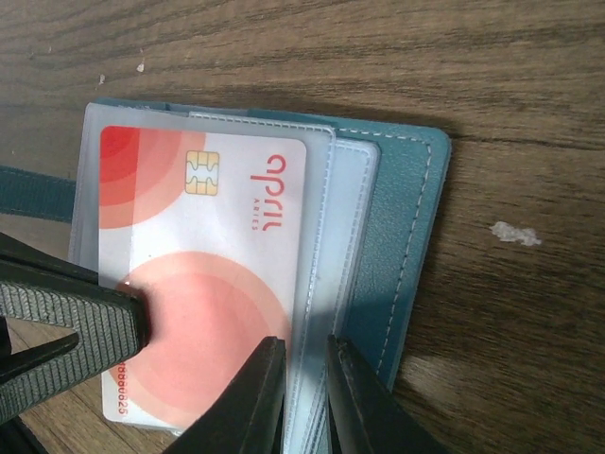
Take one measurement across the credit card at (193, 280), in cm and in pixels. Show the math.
Physical span ≈ 5.5 cm
Endpoints: (99, 274), (294, 288)
Span in the image = √((294 − 99)² + (288 − 274)²) = 196 px
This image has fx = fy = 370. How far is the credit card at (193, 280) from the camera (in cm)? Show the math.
Distance = focal length × physical span / span in the image = 370 × 5.5 / 196 = 10.4 cm
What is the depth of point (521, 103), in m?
0.079
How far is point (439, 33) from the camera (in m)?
0.089
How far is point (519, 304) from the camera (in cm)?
7.8
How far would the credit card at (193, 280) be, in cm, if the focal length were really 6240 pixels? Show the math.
Distance = focal length × physical span / span in the image = 6240 × 5.5 / 196 = 175.1 cm
